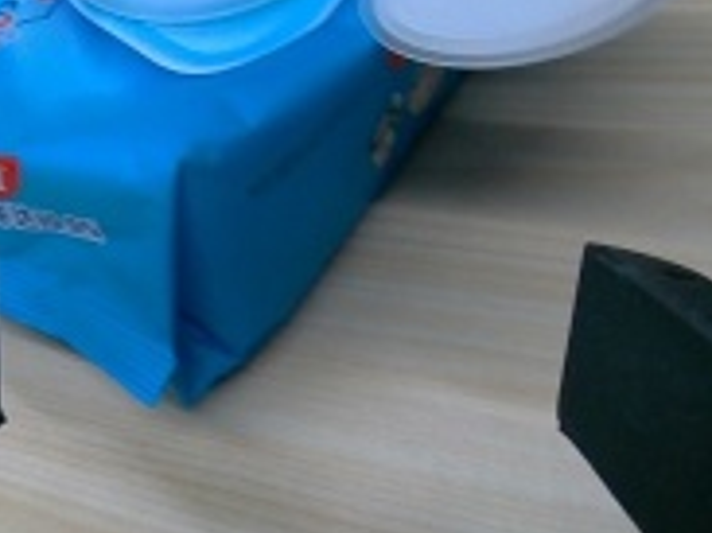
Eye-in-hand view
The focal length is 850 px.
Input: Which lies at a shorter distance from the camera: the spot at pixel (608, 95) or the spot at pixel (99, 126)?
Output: spot at pixel (99, 126)
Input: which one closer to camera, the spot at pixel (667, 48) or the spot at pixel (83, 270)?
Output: spot at pixel (83, 270)
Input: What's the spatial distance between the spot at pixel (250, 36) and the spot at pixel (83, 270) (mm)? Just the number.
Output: 61
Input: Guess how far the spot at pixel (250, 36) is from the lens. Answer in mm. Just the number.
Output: 179
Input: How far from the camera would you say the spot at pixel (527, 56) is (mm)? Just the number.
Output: 161
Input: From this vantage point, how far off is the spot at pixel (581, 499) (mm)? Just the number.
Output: 169
